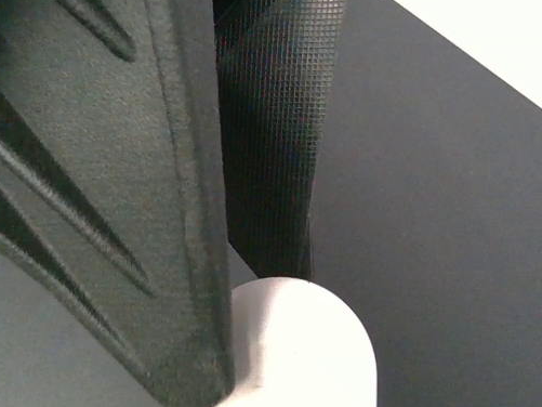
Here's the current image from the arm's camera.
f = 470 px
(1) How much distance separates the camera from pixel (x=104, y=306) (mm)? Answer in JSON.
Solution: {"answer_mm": 74}
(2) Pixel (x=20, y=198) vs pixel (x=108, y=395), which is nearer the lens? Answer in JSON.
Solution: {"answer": "pixel (x=20, y=198)"}
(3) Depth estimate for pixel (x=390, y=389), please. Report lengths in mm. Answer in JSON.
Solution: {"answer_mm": 339}
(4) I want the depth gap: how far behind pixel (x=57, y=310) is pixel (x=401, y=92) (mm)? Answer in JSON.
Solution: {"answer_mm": 244}
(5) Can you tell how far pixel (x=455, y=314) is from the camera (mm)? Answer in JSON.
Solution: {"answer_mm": 390}
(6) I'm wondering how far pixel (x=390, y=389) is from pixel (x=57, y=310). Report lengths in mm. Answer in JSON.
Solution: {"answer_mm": 251}
